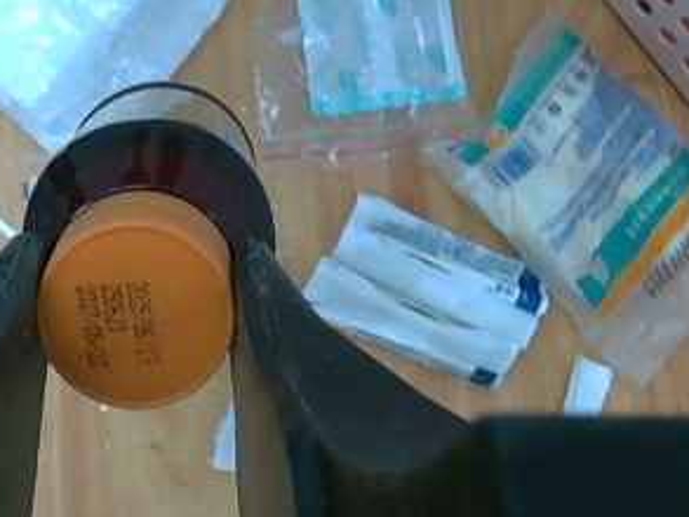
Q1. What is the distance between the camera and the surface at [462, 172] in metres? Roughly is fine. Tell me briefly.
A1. Depth: 0.36 m.

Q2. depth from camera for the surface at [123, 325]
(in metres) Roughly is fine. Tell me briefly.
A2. About 0.13 m from the camera.

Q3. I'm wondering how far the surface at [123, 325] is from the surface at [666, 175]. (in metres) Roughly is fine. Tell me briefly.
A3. About 0.31 m apart.

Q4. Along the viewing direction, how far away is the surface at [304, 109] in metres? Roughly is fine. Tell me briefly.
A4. About 0.37 m from the camera.

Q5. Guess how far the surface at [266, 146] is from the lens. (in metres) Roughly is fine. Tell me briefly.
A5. 0.37 m, roughly.

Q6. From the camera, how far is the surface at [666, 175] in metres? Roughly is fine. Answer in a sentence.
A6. It's about 0.39 m away.

